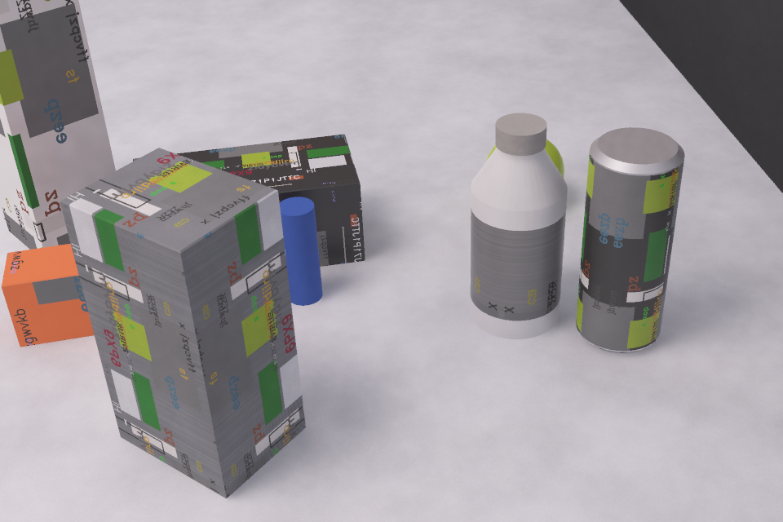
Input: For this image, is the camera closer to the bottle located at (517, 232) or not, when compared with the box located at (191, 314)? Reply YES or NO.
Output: NO
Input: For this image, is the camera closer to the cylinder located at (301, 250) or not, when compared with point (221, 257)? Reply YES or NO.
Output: NO
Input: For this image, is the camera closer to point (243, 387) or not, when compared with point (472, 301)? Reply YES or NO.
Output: YES
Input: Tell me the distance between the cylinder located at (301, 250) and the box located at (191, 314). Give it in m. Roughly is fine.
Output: 0.19 m
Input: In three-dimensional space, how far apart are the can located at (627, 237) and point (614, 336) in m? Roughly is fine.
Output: 0.07 m
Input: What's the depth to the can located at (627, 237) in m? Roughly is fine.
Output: 0.58 m
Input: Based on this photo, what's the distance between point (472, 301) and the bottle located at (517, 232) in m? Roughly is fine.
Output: 0.07 m
